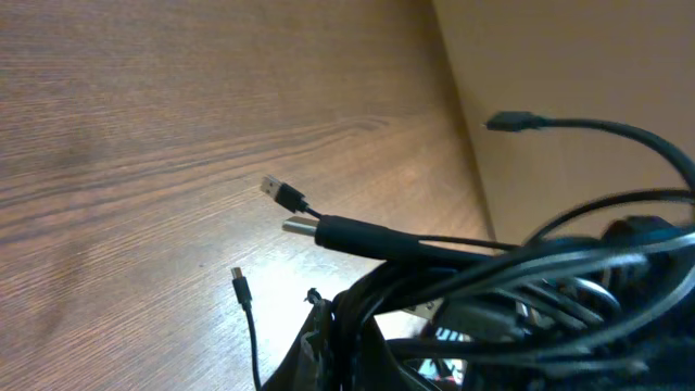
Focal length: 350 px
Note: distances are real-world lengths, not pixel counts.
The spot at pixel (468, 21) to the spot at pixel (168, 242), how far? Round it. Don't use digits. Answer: Seventy-eight centimetres
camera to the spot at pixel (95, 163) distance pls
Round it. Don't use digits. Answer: Twenty-four centimetres
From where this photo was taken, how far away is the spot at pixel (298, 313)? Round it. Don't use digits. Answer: Thirty-six centimetres
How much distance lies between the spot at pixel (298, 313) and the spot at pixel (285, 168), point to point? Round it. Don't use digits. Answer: Fifteen centimetres
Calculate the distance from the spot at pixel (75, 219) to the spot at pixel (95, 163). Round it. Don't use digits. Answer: Four centimetres
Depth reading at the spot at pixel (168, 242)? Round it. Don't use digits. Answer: Twenty-seven centimetres
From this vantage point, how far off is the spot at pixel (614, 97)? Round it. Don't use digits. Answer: Sixty-eight centimetres
